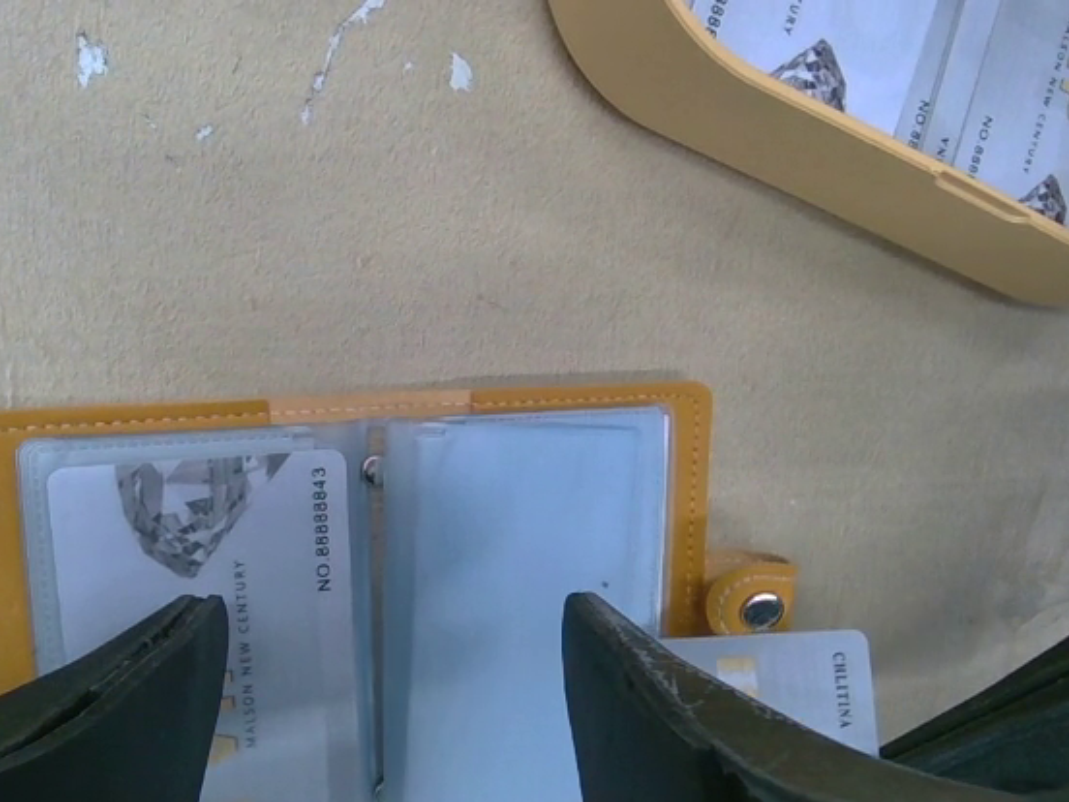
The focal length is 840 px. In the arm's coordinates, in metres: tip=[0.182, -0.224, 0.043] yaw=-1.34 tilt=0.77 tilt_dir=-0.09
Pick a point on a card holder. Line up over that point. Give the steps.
Card holder: pixel (396, 522)
Going straight down, the gripper lands at: (365, 586)
Offset right in the picture: about 0.007 m
Offset up in the picture: about 0.013 m
Picture right, in the arm's axes = (cos(yaw), sin(yaw)) = (cos(-1.34), sin(-1.34)) = (0.229, -0.973)
Picture up, in the arm's axes = (-sin(yaw), cos(yaw)) = (0.973, 0.229)
Move = offset right * picture right + offset up * picture up = 0.007 * (0.229, -0.973) + 0.013 * (0.973, 0.229) = (0.014, -0.004) m
New position = tip + move = (0.182, -0.224) + (0.014, -0.004) = (0.196, -0.228) m
Length of the move = sqrt(0.014^2 + (-0.004)^2) = 0.015 m
Already lined up (within 0.02 m)? 0.015 < 0.02, so yes
